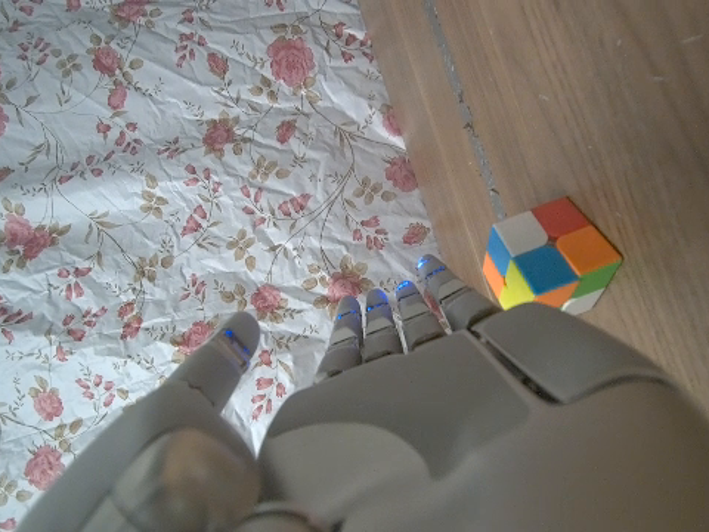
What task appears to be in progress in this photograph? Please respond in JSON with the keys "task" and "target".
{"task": "reaching towards an object, possibly to grasp it", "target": "puzzle cube"}

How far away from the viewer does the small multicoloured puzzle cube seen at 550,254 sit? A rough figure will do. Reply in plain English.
Maybe 176 mm.

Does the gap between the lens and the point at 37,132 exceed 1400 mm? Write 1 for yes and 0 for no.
0

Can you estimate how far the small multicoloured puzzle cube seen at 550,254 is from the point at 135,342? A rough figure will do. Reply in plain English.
Just about 577 mm.

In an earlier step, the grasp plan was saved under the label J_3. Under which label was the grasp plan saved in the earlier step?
J_3

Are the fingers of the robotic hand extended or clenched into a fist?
Extended, not clenched

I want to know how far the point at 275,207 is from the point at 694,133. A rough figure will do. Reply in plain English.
I get 502 mm.

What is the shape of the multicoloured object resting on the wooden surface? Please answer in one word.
Cube

